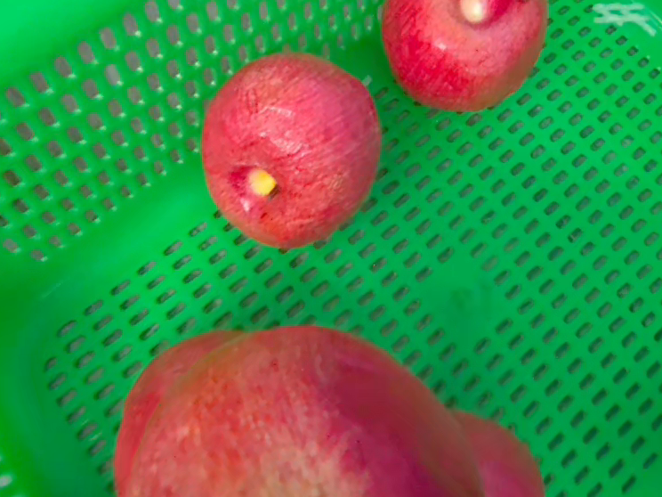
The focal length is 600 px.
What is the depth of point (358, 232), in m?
0.238
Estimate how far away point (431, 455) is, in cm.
9.1
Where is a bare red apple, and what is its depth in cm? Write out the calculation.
Pixel: (469, 5)
Edges: (382, 24), (546, 24)
Size in pixels = 546 - 382 = 164 px
Real size ≈ 5.8 cm
Distance from the camera = focal length × real size / size in pixels = 600 × 5.8 / 164 = 21.2 cm
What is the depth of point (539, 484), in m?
0.167
